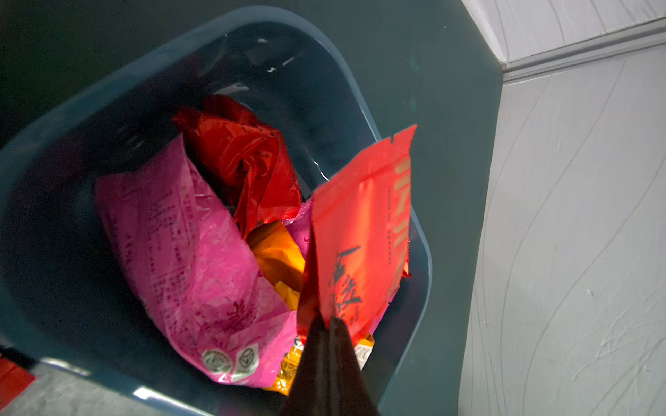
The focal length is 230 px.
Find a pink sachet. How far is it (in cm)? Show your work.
Pixel: (218, 311)
Opposite edges: (130, 172), (269, 385)
Apparent span = sqrt((269 - 130)^2 + (385 - 172)^2) = 254 px
Physical span ≈ 11.6 cm
Depth = focal length * physical span / apparent span = 230 * 11.6 / 254 = 10.5 cm
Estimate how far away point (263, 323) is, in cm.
11.7
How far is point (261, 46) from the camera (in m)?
0.115
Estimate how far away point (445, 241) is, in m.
0.363
